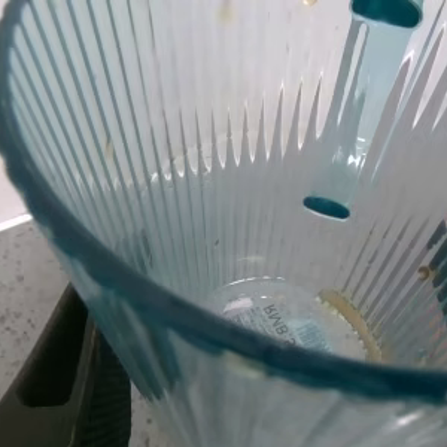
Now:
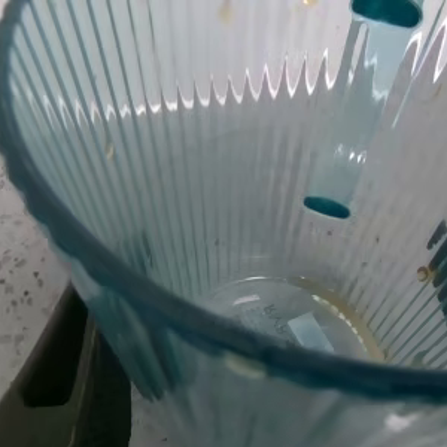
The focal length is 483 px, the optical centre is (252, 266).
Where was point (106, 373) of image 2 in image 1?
on the gripper
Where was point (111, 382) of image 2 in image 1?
on the gripper
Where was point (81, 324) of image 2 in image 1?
on the gripper
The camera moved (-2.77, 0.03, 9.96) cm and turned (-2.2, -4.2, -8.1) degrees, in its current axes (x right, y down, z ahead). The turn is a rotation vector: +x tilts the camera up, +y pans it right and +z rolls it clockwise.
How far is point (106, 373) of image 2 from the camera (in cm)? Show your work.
In image 1: it moves with the camera, so can't triangulate
Depth by eye ≈ 8.2 cm
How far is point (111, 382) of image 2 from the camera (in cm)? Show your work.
In image 1: it moves with the camera, so can't triangulate
Depth by eye ≈ 8.3 cm
